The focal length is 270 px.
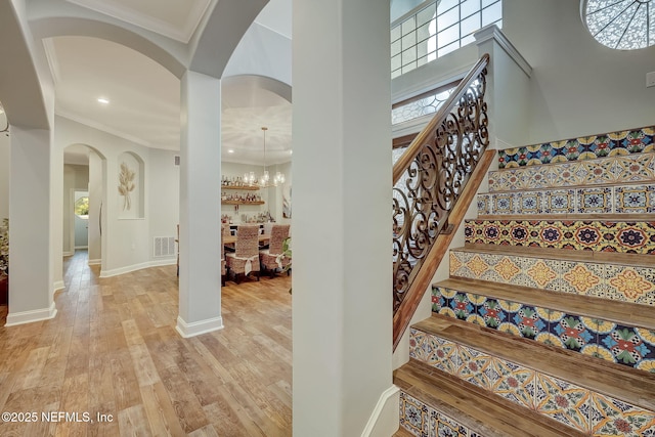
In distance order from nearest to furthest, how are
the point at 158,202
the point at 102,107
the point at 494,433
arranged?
1. the point at 494,433
2. the point at 102,107
3. the point at 158,202

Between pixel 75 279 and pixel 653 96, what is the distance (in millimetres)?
8483

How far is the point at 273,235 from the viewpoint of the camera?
16.3 ft

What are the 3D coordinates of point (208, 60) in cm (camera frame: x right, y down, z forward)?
(-112, -148, 254)

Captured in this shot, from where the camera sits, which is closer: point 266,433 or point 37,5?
point 266,433

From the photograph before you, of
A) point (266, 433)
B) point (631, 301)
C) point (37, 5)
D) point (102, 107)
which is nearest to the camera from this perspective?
point (631, 301)

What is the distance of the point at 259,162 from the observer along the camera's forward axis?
8.53 m

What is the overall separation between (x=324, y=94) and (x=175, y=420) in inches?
72.0

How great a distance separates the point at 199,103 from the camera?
2.64 metres

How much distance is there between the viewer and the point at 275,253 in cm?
507

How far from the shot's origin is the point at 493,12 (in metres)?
3.89

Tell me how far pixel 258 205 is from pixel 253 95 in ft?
16.7

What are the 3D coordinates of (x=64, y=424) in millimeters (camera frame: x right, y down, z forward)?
(-1428, 1119, 1465)

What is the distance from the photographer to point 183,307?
8.55 feet

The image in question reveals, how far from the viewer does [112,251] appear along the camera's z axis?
210 inches

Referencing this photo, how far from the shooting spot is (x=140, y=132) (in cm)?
554

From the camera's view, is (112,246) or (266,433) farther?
(112,246)

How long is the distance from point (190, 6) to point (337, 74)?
7.22ft

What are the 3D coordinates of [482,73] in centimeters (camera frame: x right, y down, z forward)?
(131, -123, 228)

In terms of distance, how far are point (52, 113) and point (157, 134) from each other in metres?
2.64

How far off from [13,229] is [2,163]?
1657 mm

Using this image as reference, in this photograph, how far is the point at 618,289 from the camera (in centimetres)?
112

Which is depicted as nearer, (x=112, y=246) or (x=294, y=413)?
(x=294, y=413)
